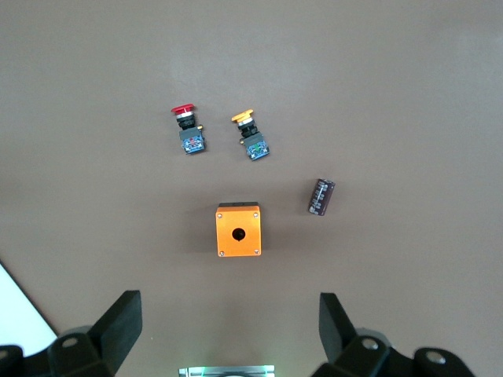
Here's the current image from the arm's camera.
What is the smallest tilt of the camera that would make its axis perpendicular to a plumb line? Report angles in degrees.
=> 78
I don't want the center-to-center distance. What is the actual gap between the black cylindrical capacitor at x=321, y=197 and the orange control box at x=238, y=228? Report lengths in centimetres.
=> 9
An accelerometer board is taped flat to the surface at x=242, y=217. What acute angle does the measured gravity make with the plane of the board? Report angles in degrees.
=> 87
